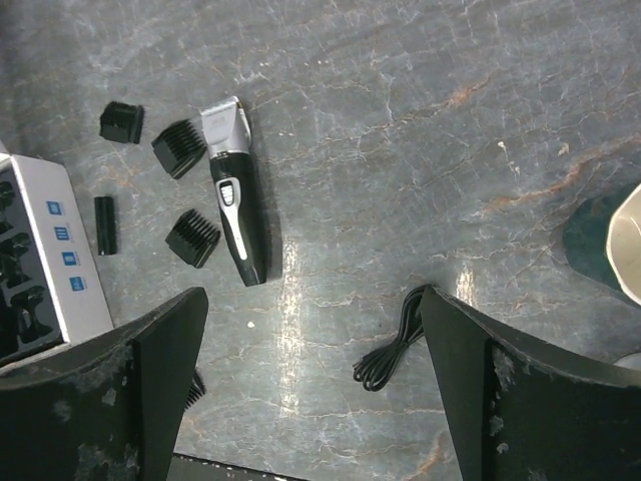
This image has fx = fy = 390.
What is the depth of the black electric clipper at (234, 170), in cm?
37.7
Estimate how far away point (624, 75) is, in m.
0.31
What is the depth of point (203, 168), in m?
0.41
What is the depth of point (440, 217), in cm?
34.8
